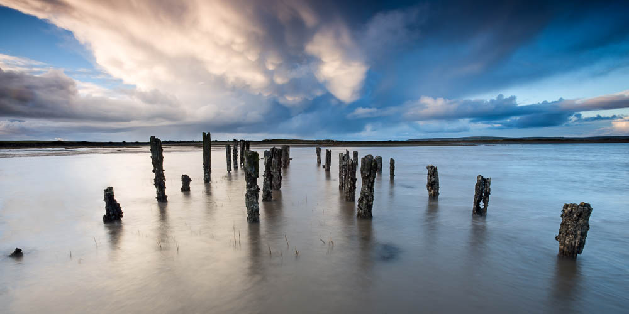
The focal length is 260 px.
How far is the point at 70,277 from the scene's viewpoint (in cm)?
521

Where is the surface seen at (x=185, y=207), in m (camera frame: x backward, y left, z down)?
(-10.72, 5.25, 2.06)

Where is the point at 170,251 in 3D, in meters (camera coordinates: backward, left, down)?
(-6.34, 3.46, 2.28)

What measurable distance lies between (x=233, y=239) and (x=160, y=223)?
10.7 ft

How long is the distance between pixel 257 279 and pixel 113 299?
2.36 metres

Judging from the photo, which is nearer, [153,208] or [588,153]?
[153,208]

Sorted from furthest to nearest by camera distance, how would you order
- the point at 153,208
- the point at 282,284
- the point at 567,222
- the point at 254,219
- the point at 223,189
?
the point at 223,189
the point at 153,208
the point at 254,219
the point at 567,222
the point at 282,284

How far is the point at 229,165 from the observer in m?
23.2

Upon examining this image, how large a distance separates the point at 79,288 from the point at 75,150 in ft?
255

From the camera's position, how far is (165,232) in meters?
7.72

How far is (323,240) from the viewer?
698 centimetres

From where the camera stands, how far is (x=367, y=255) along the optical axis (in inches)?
239

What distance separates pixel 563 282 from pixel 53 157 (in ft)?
173

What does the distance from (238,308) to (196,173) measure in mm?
19293

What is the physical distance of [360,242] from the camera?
6871 millimetres

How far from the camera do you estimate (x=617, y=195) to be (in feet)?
43.3

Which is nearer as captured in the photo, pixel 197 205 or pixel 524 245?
pixel 524 245

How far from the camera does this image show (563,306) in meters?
4.27

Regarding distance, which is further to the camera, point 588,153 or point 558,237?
point 588,153

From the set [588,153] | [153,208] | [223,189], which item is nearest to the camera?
[153,208]

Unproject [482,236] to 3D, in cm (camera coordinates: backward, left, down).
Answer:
(-737, -470, 222)

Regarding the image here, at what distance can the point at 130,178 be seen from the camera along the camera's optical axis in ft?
61.8

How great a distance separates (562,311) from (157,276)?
703cm
